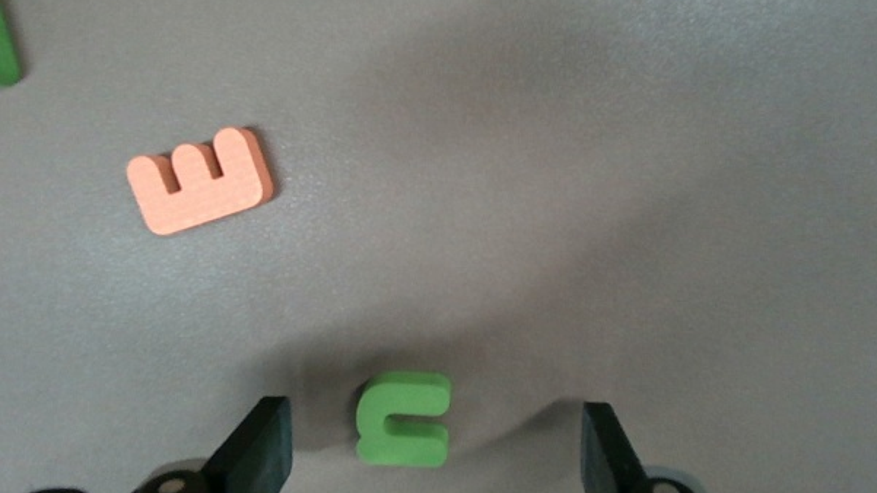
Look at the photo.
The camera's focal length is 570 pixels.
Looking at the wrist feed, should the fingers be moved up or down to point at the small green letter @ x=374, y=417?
In the camera picture, the vertical way to aim at the small green letter @ x=374, y=417 is up.
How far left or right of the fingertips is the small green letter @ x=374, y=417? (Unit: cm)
To be in line with the small green letter @ x=374, y=417, the fingertips should slide 1.5 centimetres left.
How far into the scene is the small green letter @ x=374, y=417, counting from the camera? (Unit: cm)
The estimated depth of the small green letter @ x=374, y=417 from the camera is 14.9 centimetres.
